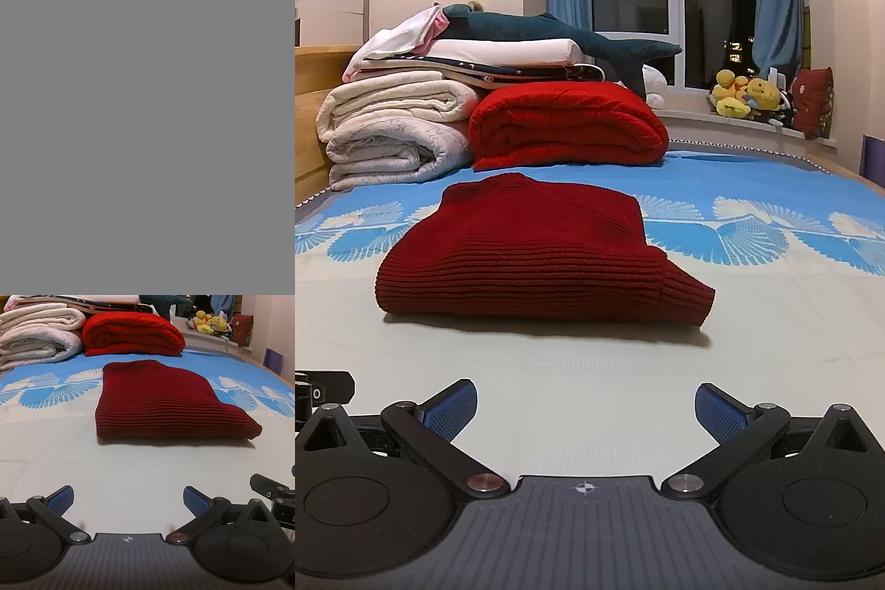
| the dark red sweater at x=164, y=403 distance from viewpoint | 31 centimeters |
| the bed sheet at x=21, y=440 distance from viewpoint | 30 centimeters |
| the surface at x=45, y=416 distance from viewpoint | 36 centimeters |
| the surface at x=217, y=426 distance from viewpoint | 32 centimeters |
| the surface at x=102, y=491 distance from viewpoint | 23 centimeters |
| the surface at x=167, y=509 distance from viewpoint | 22 centimeters |
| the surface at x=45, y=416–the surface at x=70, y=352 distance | 62 centimeters |
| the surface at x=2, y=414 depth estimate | 37 centimeters |
